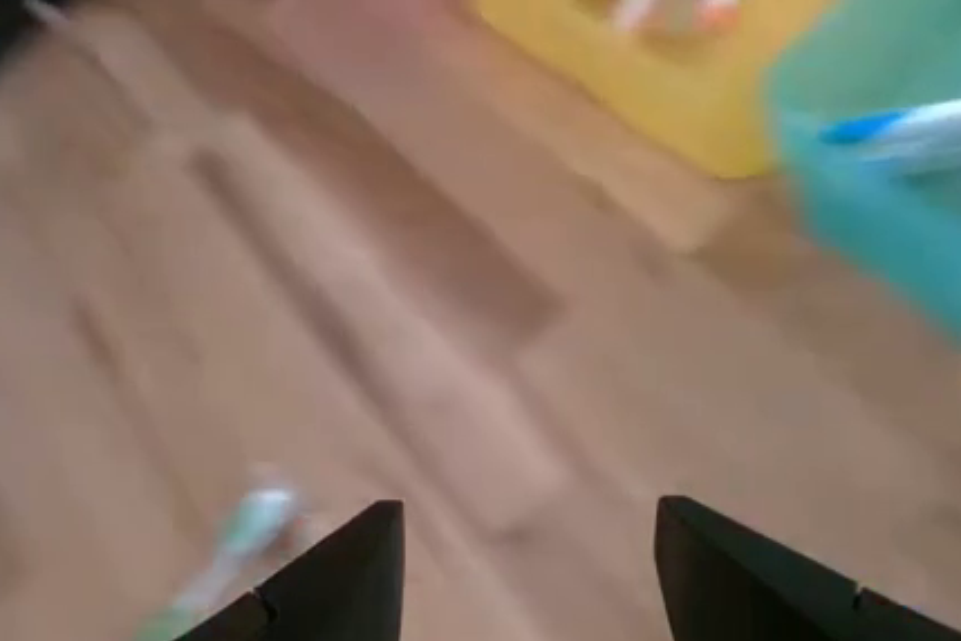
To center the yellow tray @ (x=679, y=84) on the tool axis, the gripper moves 0.069m right and 0.071m up.
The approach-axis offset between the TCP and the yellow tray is 0.211m.
